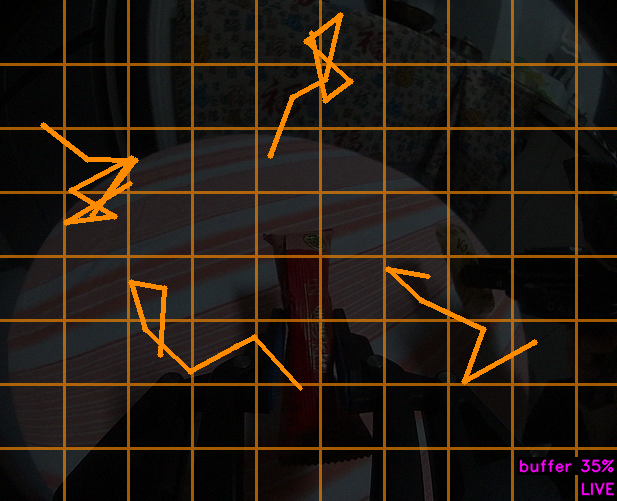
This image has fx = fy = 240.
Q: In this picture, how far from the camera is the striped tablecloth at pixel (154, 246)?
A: 20.8cm
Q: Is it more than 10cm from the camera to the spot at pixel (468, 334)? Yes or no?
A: yes
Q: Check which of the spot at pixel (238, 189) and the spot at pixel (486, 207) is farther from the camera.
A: the spot at pixel (486, 207)
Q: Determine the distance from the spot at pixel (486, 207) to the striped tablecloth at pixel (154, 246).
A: 98.6cm
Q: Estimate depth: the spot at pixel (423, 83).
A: 57.8cm
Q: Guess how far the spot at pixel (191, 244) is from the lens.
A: 21.7cm
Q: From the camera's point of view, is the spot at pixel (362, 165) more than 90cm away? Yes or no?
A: no
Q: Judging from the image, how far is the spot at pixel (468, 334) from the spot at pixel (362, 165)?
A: 30.7cm
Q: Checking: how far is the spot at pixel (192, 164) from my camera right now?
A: 31.2cm
